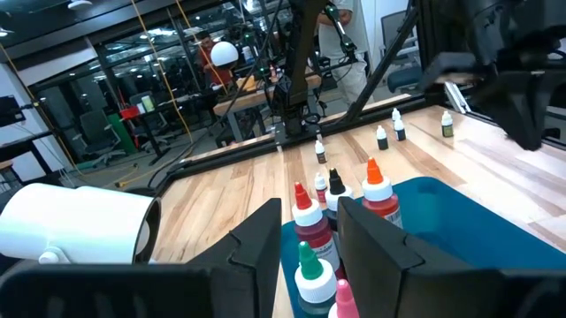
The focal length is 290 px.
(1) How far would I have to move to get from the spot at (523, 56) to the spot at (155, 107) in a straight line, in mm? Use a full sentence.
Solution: The segment joining the spot at (523, 56) and the spot at (155, 107) has a length of 3769 mm.
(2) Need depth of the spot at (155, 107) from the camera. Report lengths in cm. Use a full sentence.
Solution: The distance from the camera to the spot at (155, 107) is 352.3 cm.
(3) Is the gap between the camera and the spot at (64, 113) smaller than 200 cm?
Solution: no
